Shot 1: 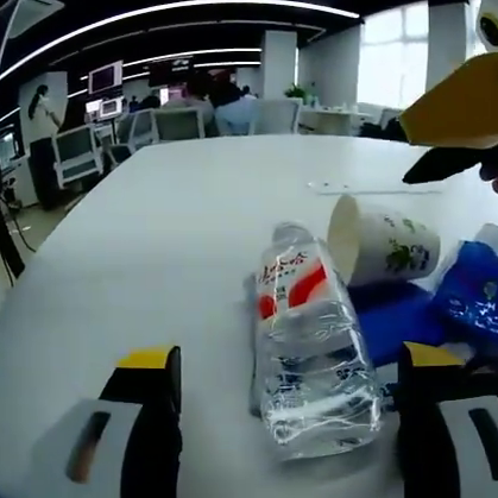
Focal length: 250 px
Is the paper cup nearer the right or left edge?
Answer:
right
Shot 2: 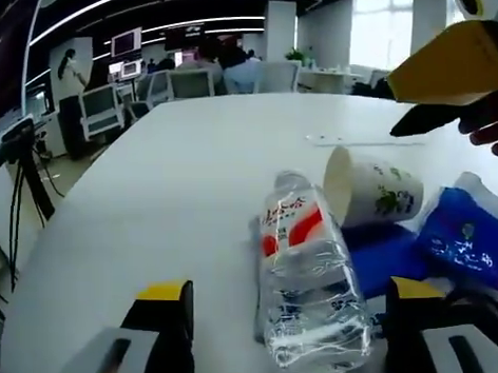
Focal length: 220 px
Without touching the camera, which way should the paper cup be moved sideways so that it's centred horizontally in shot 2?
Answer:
left
